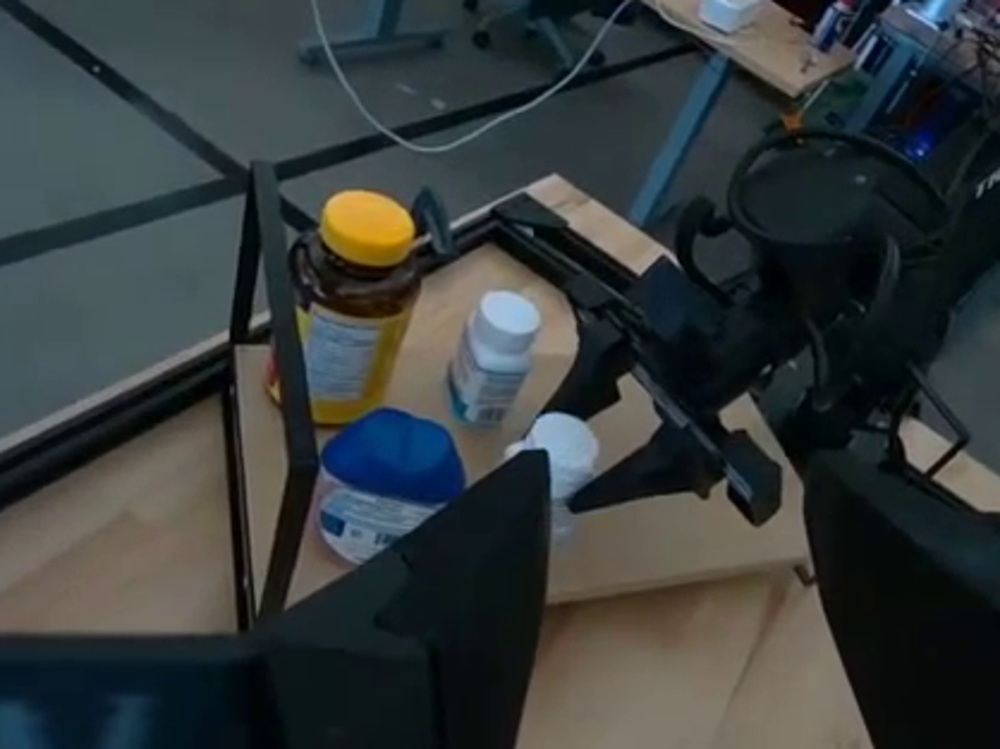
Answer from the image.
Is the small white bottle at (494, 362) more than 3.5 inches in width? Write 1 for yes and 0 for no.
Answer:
0
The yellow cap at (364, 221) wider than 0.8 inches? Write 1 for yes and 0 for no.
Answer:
1
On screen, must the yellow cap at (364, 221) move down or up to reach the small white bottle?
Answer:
down
